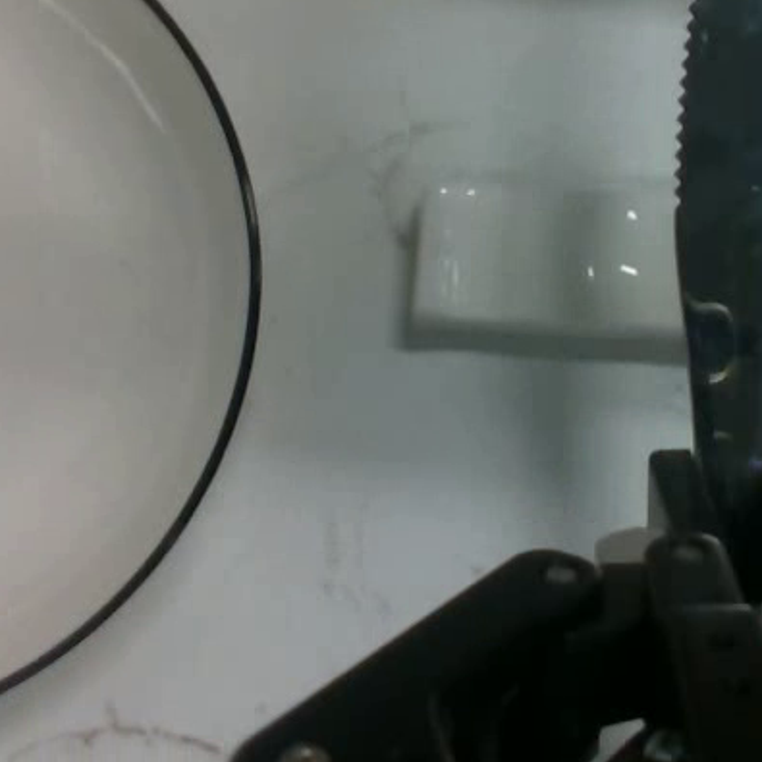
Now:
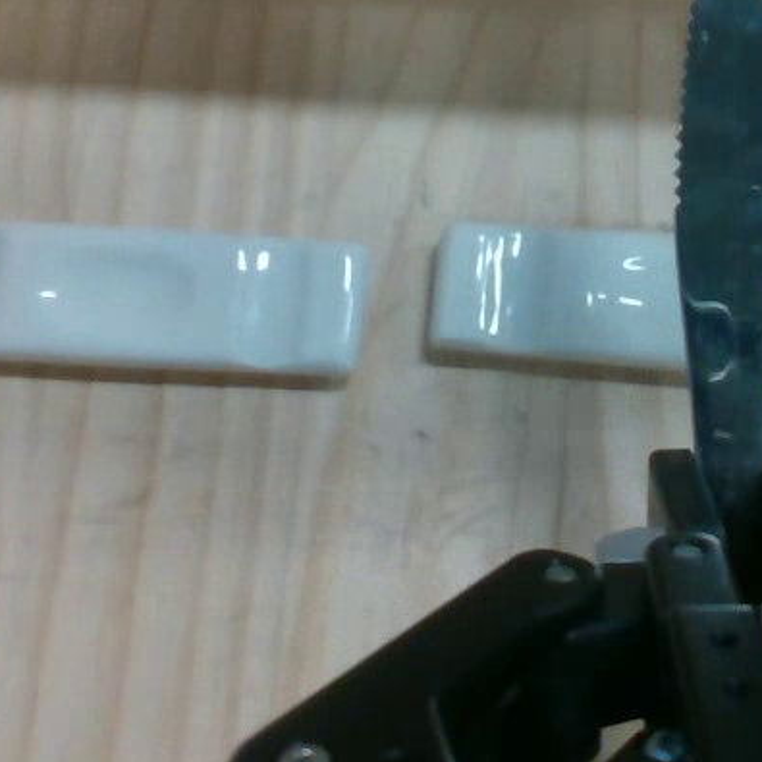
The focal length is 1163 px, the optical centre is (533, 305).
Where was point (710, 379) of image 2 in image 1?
moved
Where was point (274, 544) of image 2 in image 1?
out of view
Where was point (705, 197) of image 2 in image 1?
moved
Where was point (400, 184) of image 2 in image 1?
out of view
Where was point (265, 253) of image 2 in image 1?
out of view
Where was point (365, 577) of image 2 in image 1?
out of view
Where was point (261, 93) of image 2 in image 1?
out of view
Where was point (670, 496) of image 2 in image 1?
on the gripper
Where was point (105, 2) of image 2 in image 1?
out of view
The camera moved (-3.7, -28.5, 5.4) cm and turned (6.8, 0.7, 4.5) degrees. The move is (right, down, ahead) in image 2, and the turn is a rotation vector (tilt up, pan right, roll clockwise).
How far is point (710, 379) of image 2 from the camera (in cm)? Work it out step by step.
In image 1: it moved, so can't triangulate
Depth by eye ≈ 17.4 cm
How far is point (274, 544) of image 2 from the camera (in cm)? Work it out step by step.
In image 1: out of view, so can't triangulate
Depth by eye ≈ 27.8 cm
